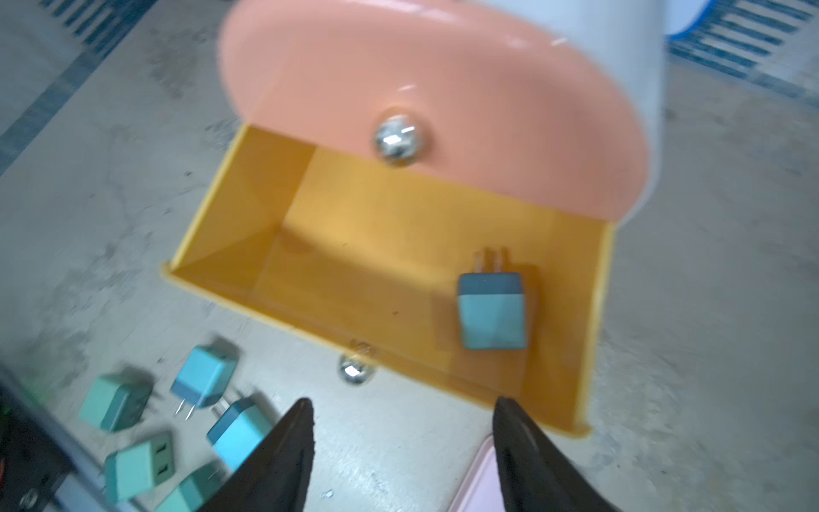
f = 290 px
### Tell me the gap between the fingertips and the lone blue plug at pixel <492, 314>.
(1) 6cm
(2) 11cm
(3) 18cm
2

